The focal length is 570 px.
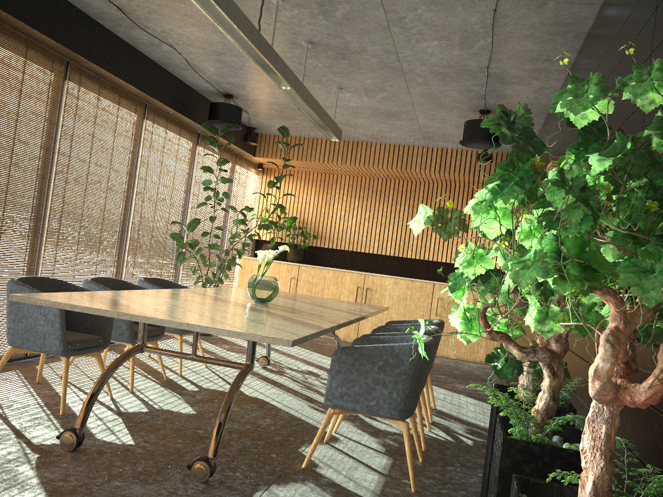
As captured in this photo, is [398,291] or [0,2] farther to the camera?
[398,291]

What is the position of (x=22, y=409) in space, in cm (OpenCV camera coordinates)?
(-227, 119, 423)

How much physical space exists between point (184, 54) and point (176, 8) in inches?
50.8

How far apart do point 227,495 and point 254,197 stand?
27.4 feet

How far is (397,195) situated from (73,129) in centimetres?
638

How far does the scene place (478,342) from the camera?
974cm

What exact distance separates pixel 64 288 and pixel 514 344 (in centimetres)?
416

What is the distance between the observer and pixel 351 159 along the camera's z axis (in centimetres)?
994

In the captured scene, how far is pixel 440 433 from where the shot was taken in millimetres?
5060

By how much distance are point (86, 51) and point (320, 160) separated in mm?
4846

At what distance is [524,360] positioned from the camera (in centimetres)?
195

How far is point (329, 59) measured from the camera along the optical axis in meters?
6.08

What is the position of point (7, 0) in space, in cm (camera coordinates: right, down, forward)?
(-267, -205, 474)

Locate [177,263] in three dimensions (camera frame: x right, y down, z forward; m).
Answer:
(-2.22, 0.21, 8.28)

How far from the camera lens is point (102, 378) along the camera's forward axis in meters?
3.71

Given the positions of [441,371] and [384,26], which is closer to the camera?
[384,26]

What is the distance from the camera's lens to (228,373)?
6.36 m

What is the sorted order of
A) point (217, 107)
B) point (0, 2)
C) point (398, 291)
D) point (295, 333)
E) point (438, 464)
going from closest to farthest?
point (295, 333), point (438, 464), point (0, 2), point (217, 107), point (398, 291)

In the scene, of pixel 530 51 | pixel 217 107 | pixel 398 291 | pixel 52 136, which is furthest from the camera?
pixel 398 291

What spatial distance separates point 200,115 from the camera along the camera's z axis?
816 centimetres

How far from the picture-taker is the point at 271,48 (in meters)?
4.58

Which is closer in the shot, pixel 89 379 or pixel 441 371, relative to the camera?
pixel 89 379

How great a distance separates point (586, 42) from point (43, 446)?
497 centimetres
